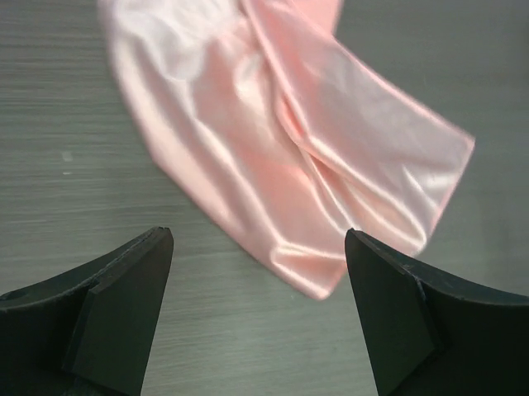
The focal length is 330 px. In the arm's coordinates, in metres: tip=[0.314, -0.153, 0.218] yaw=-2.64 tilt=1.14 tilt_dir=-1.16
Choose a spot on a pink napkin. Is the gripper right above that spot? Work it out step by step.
Pink napkin: at (287, 139)
Going straight down, the gripper lands at: (223, 265)
Offset right in the picture ≈ 0.068 m
Offset up in the picture ≈ 0.142 m
Picture right, in the arm's axes = (cos(yaw), sin(yaw)) = (cos(-2.64), sin(-2.64)) = (-0.877, -0.481)
Picture up, in the arm's axes = (-sin(yaw), cos(yaw)) = (0.481, -0.877)
Move = offset right × picture right + offset up × picture up = 0.068 × (-0.877, -0.481) + 0.142 × (0.481, -0.877) = (0.009, -0.157) m
New position = tip + move = (0.314, -0.153) + (0.009, -0.157) = (0.323, -0.310) m
Distance to move = √(0.009² + (-0.157)²) = 0.157 m
Lined up (within 0.02 m)? 0.157 ≥ 0.02, so no
